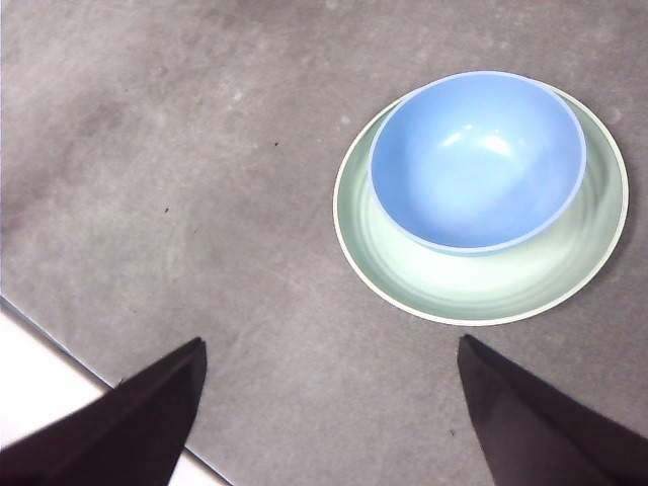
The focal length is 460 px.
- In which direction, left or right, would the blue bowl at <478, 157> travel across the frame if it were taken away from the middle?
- right
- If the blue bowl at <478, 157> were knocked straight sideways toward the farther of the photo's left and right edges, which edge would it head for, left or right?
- left
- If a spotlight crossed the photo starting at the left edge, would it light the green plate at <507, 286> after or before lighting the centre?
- after
